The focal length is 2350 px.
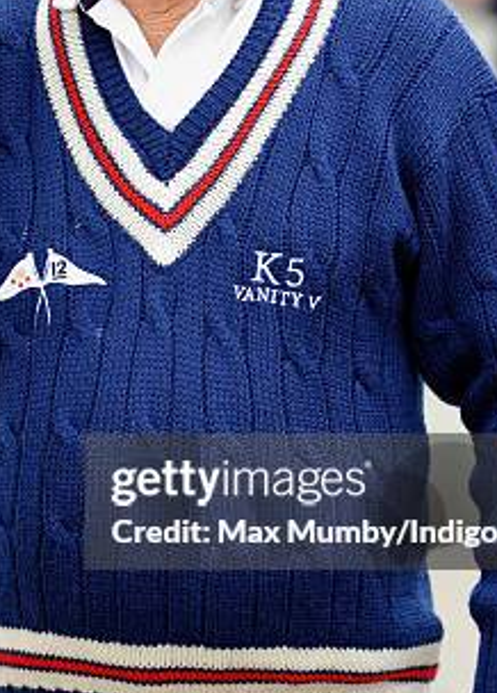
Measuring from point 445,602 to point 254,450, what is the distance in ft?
8.69

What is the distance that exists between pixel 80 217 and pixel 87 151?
7 centimetres

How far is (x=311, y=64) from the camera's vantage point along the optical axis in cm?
220

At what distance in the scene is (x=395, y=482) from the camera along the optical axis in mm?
2265

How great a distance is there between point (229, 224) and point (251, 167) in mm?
61

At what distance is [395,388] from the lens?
223 cm

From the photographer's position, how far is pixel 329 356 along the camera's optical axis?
2.18m

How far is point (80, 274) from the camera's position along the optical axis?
7.11ft

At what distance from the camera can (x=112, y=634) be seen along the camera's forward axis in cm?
217

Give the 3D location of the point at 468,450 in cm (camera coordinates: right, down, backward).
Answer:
(22, 10, -234)

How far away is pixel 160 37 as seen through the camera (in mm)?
2246

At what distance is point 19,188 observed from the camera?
2.22 m

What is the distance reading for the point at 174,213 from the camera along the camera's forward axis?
2156mm

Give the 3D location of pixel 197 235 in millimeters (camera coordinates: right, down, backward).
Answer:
(-47, -101, -2148)

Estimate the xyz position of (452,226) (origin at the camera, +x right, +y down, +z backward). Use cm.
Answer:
(19, -11, -221)

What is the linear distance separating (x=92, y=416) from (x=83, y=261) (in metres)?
0.14

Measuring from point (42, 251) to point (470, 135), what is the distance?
1.36ft
